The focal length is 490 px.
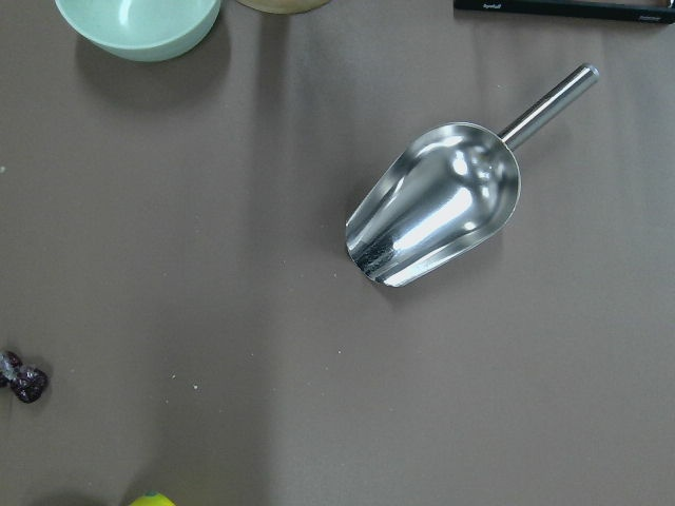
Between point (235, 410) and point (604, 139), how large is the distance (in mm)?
393

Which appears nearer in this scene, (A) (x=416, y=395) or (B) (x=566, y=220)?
(A) (x=416, y=395)

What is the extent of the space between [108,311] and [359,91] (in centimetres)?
28.4

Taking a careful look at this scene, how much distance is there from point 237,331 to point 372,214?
0.477 feet

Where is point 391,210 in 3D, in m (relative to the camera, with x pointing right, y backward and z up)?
(0.043, -0.394, 0.033)

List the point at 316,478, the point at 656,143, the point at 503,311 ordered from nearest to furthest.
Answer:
the point at 316,478 → the point at 503,311 → the point at 656,143

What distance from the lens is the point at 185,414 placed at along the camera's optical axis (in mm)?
386

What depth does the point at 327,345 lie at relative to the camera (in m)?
0.398

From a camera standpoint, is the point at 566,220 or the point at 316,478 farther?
the point at 566,220

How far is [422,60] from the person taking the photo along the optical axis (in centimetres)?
44.0

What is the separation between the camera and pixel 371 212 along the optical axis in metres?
0.395

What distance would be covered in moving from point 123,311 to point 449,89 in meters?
0.339

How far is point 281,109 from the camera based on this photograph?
1.408ft

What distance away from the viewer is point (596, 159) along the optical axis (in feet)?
1.410

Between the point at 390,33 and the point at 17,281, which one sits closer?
the point at 17,281

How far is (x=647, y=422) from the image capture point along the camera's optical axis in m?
0.396

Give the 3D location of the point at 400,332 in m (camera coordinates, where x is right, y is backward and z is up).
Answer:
(0.051, -0.401, -0.067)

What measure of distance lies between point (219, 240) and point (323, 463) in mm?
198

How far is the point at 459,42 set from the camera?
44.4cm

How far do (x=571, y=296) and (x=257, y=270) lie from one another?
26.4cm

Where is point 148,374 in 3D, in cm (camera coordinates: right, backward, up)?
(-15.3, -39.0, -9.9)

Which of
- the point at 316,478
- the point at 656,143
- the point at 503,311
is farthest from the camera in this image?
the point at 656,143

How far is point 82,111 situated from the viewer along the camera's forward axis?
42.3cm
